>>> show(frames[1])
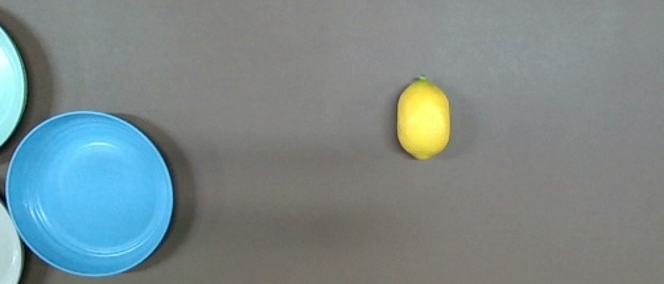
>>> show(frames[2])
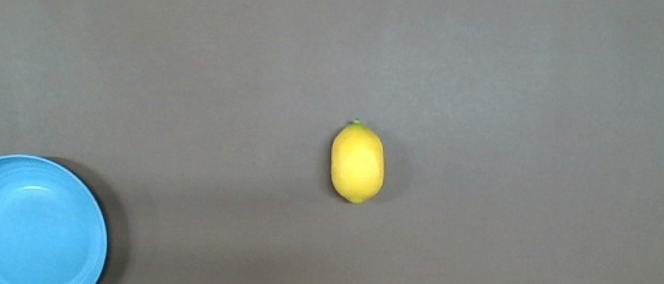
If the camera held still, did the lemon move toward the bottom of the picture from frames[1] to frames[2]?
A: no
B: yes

B

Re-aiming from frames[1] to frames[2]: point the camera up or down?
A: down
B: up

B

